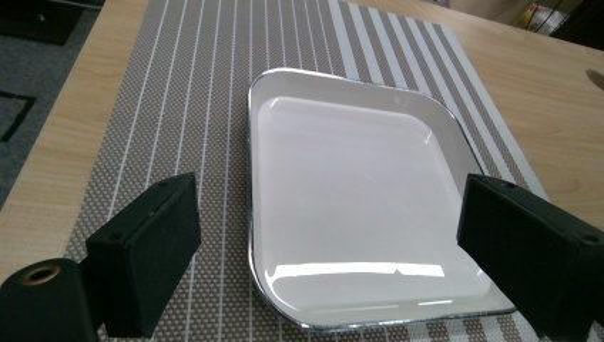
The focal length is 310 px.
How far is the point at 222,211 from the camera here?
0.153 meters

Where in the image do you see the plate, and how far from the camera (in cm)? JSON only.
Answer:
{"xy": [356, 214], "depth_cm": 17.4}

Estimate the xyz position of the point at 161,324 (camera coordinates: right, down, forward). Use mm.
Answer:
(-55, 60, 120)

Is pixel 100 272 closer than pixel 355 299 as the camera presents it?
Yes

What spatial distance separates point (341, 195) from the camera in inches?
6.99

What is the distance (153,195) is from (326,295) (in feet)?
0.321

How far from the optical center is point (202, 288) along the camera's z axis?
131 millimetres

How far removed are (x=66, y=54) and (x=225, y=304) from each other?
120.2 cm

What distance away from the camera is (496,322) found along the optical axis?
16.2cm

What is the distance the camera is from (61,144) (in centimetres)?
14.9

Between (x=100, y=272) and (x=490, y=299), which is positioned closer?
(x=100, y=272)

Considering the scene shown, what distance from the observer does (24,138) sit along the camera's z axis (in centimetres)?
80.3

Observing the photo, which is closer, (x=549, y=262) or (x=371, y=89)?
(x=549, y=262)

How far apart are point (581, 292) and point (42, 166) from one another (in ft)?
0.638

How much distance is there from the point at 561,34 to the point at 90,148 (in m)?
1.765

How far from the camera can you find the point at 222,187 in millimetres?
160

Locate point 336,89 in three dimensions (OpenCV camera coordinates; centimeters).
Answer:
(2.4, -5.6, 21.0)

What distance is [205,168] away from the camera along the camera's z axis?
0.533 ft
